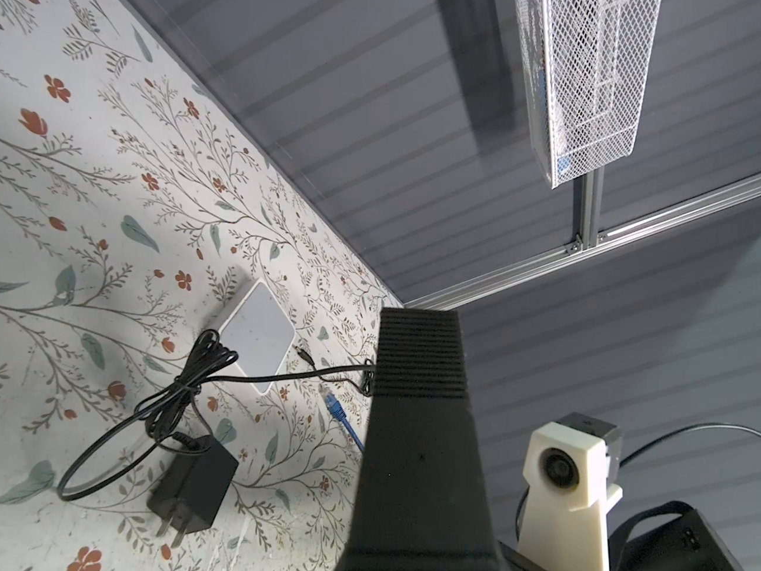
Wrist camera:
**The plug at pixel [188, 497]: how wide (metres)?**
0.042 m

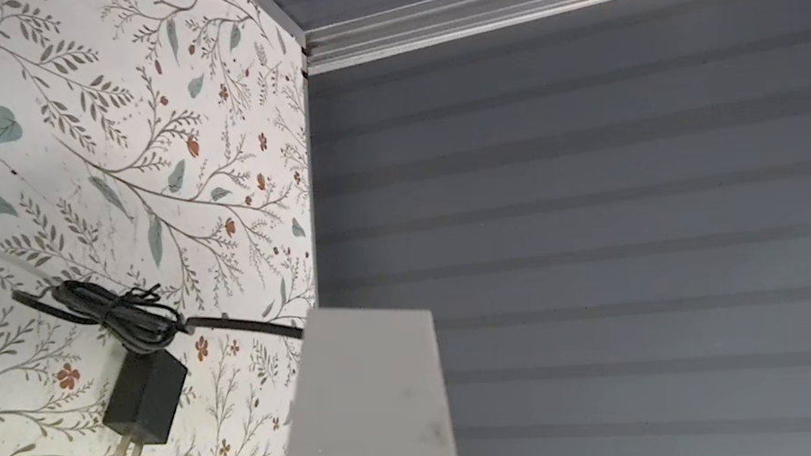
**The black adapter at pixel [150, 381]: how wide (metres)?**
0.041 m

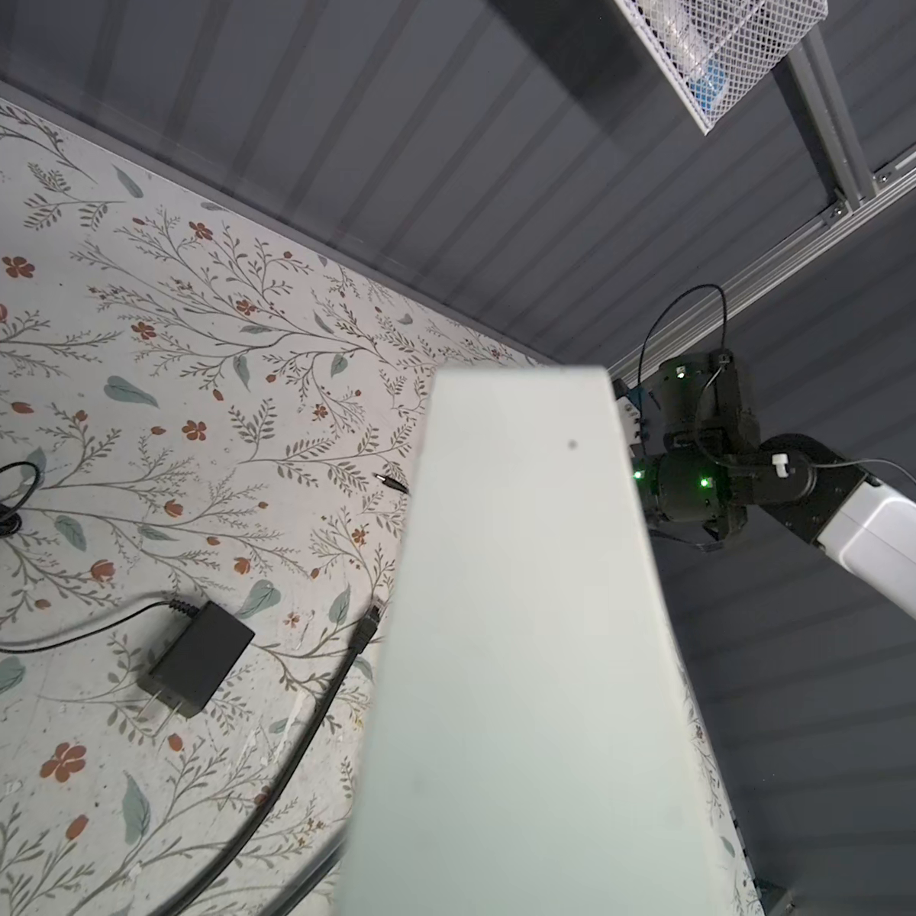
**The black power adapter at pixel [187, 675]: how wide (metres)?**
0.034 m

